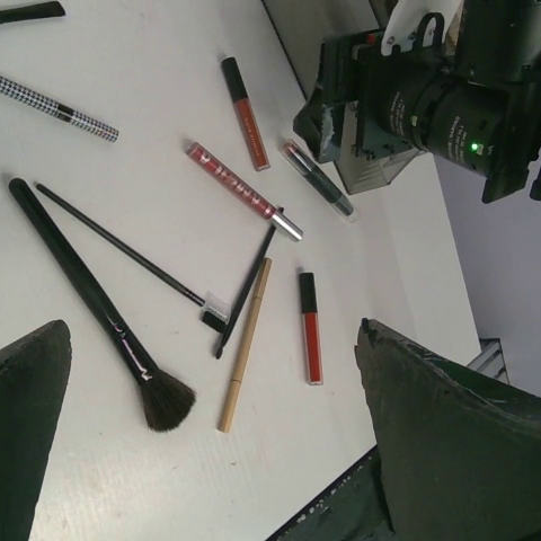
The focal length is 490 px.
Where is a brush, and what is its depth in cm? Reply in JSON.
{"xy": [167, 393], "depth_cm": 32.9}
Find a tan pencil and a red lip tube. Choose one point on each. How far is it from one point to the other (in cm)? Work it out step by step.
Tan pencil: pixel (266, 264), depth ≈ 42.8 cm
Red lip tube: pixel (306, 278), depth ≈ 45.6 cm
Offset in the image plane ≈ 4.2 cm
Depth offset = 45.6 - 42.8 = 2.8 cm
Distance = √(offset in the image plane² + depth offset²) = √(4.2² + 2.8²) = 5.0 cm
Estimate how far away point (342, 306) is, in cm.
50.3
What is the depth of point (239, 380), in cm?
38.4
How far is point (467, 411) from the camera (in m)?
0.08
